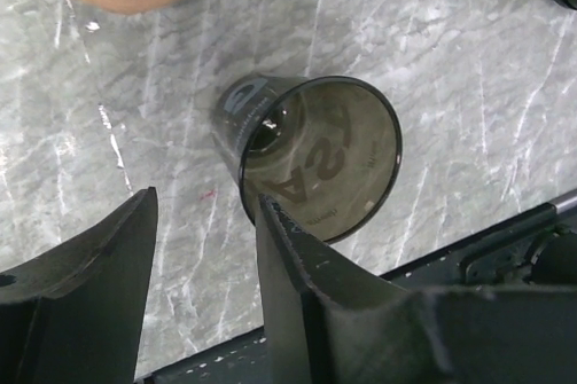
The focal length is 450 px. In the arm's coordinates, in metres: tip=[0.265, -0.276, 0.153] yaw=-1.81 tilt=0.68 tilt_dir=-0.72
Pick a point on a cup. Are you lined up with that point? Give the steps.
Cup: pixel (314, 145)
Where the gripper would land if lowered straight down: (135, 115)
Offset right in the image ≈ 0.109 m
Offset up in the image ≈ -0.020 m
Image right, in the arm's axes = (cos(yaw), sin(yaw)) = (cos(-1.81), sin(-1.81)) = (-0.237, -0.972)
Image up, in the arm's axes = (-sin(yaw), cos(yaw)) = (0.972, -0.237)
Move = offset right · image right + offset up · image up = 0.109 · (-0.237, -0.972) + (-0.020) · (0.972, -0.237) = (-0.045, -0.101) m
Target = tip + move = (0.265, -0.276) + (-0.045, -0.101) = (0.220, -0.377) m
Distance to move = √((-0.045)² + (-0.101)²) = 0.111 m
Lined up (within 0.02 m)? 0.111 ≥ 0.02, so no
